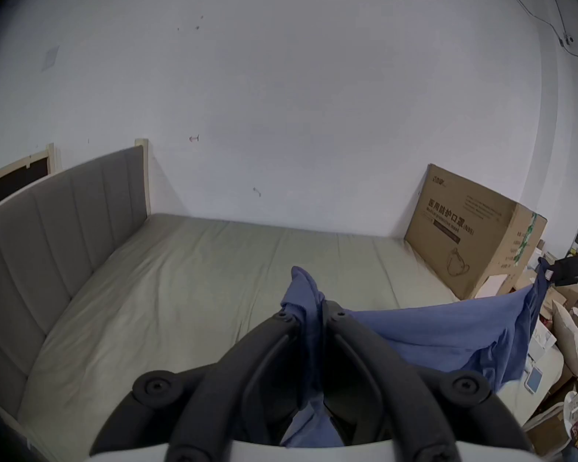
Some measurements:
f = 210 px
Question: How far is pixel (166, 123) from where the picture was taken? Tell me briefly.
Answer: From where the picture was taken, pixel (166, 123) is about 31.7 inches away.

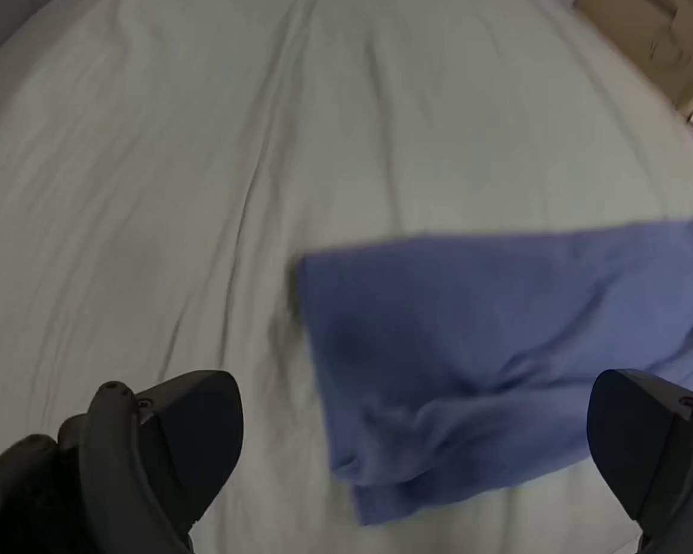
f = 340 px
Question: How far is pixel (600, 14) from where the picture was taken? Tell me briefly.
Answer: From where the picture was taken, pixel (600, 14) is about 24.3 inches away.

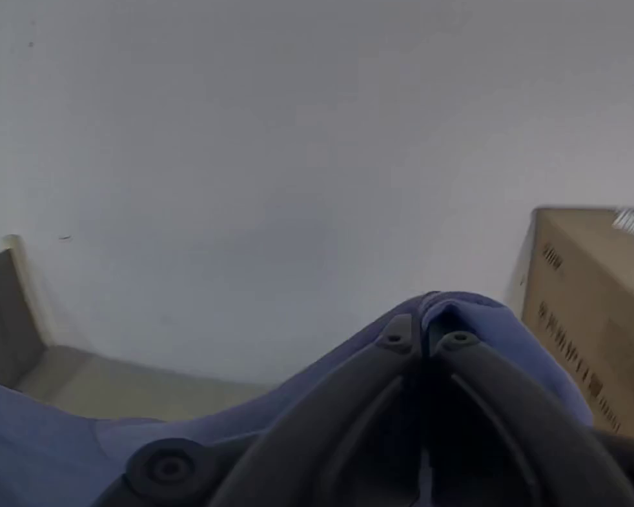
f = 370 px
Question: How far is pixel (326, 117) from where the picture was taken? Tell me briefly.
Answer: From where the picture was taken, pixel (326, 117) is about 27.9 inches away.

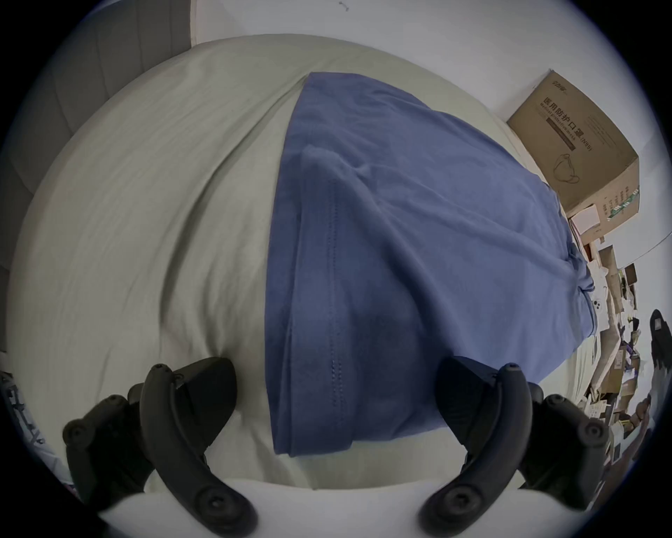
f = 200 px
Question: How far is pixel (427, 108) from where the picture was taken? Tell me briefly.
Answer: From where the picture was taken, pixel (427, 108) is about 7.2 inches away.

